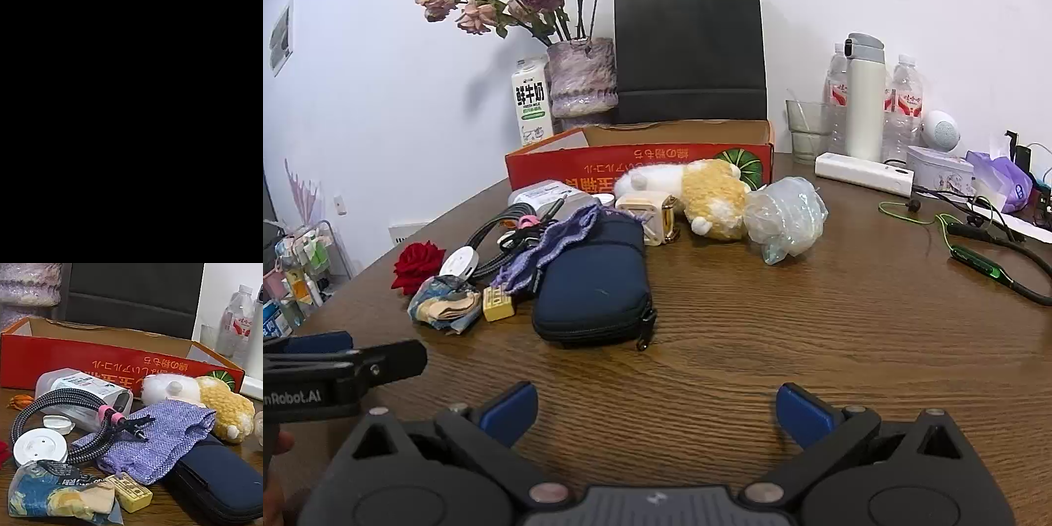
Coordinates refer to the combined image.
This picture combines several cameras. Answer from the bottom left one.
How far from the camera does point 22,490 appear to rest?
192mm

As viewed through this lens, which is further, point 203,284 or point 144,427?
point 203,284

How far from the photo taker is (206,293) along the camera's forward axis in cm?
76.9

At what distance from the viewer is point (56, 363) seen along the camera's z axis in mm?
407

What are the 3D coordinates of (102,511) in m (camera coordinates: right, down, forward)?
(-0.016, 0.068, 0.185)

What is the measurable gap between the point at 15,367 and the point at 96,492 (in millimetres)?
257

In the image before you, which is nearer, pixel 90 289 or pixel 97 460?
pixel 97 460

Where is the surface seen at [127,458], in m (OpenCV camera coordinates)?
(-0.002, 0.049, 0.249)

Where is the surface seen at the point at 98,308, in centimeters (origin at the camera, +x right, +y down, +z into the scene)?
(-6.0, -16.9, 63.3)

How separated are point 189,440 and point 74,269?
1.541 ft

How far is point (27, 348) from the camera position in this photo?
0.395m

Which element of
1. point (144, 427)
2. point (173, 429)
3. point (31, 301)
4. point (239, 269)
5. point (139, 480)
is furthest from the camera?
point (239, 269)

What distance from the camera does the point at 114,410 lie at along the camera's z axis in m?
0.300

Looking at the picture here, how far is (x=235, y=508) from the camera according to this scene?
20.6cm

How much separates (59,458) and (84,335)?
0.430m

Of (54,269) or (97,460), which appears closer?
(97,460)

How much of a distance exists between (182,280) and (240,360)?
0.220 metres

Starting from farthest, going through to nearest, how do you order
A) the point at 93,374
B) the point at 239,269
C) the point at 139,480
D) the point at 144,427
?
the point at 239,269, the point at 93,374, the point at 144,427, the point at 139,480

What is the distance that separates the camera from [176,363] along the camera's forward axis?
16.93 inches

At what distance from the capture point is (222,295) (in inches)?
30.52

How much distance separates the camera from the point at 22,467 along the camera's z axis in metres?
0.206

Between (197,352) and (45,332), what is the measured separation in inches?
11.37

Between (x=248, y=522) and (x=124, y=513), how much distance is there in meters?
0.101
